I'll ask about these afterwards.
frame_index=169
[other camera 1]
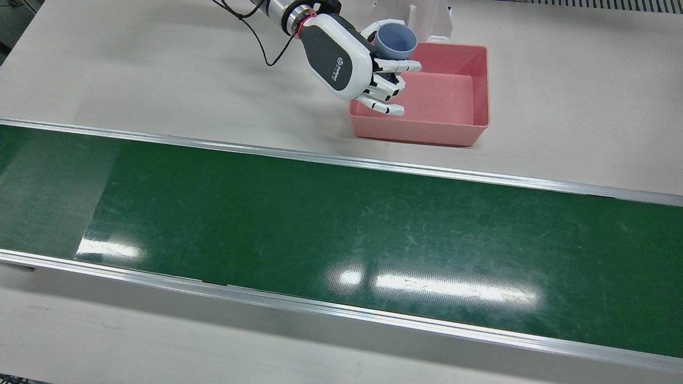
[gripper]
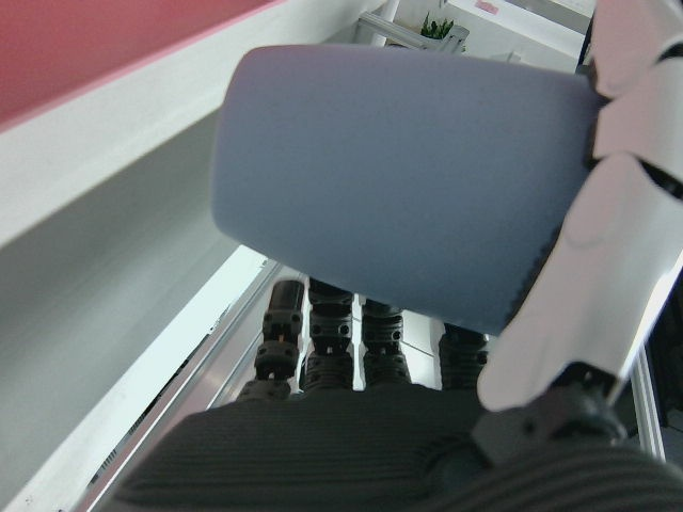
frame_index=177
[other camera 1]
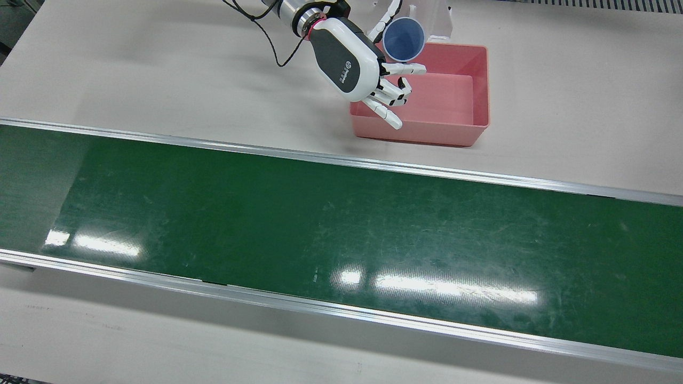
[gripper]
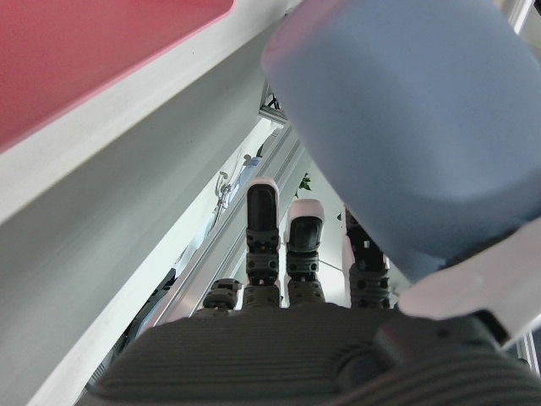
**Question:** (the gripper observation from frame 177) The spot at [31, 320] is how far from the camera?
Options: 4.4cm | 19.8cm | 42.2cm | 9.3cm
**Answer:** 42.2cm

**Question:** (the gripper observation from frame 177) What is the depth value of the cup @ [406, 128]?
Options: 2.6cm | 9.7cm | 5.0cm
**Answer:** 9.7cm

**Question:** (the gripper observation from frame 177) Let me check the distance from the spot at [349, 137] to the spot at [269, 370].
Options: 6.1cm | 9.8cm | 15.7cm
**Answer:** 6.1cm

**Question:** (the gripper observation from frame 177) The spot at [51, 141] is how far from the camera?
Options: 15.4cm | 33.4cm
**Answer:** 33.4cm

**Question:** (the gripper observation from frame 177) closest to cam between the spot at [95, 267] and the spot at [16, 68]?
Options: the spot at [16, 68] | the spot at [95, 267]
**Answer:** the spot at [16, 68]

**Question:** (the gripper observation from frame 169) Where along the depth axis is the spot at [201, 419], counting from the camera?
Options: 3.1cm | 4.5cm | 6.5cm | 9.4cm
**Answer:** 9.4cm

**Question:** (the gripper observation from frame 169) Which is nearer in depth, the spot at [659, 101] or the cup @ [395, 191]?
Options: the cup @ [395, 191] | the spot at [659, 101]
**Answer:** the spot at [659, 101]

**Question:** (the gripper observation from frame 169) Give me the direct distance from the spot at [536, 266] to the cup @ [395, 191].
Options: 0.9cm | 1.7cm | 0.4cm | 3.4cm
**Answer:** 3.4cm

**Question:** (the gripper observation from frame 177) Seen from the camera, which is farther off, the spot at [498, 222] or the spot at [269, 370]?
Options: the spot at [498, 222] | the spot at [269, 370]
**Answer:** the spot at [498, 222]

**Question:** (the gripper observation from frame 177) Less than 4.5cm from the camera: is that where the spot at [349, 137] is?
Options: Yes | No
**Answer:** No

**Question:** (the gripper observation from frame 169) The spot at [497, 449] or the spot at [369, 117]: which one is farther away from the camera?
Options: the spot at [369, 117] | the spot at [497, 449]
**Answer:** the spot at [369, 117]

